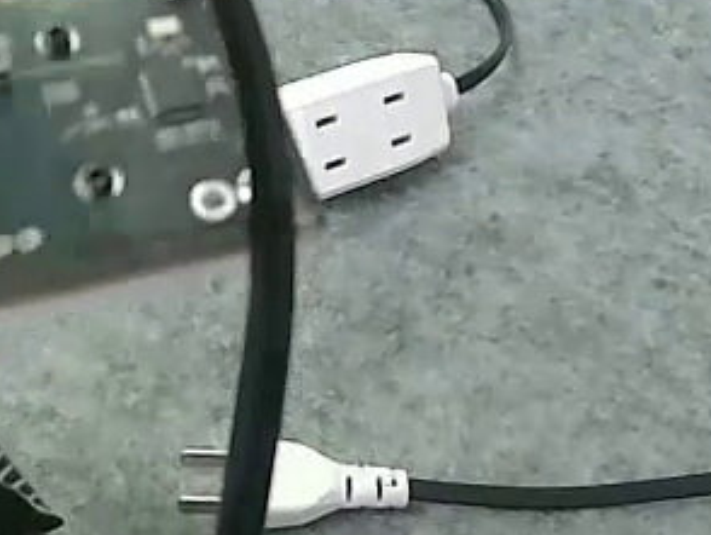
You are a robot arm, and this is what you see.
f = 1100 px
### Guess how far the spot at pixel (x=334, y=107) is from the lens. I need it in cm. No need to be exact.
That's 33 cm.

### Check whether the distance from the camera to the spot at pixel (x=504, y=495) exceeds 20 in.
no

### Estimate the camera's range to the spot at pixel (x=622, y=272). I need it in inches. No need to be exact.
Around 13 in.

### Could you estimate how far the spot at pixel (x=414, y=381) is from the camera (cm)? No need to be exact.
Maybe 29 cm.

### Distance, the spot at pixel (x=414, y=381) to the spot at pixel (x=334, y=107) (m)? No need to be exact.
It's about 0.09 m.

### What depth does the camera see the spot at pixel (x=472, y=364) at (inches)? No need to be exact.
Somewhere near 12 in.

